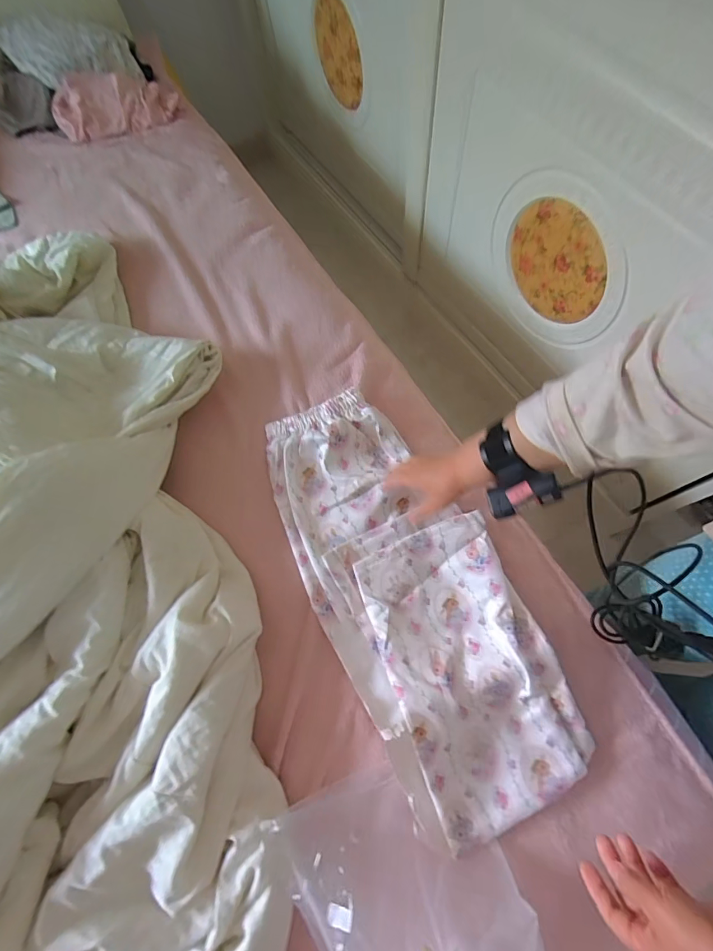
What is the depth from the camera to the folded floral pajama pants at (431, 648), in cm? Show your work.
Edge pixels: (325, 401), (526, 819)
True size parallel to the image plane: about 59.7 cm
Apparent size = sqrt((526 - 325)^2 + (819 - 401)^2) = 464 px
Focal length: about 420 px
Depth = focal length * true size / apparent size = 420 * 59.7 / 464 = 54.0 cm
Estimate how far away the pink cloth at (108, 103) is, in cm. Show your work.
Edge pixels: (52, 112), (179, 93)
True size parallel to the image plane: about 29.9 cm
Apparent size = sqrt((179 - 52)^2 + (112 - 93)^2) = 128 px
Depth = focal length * true size / apparent size = 420 * 29.9 / 128 = 98.1 cm
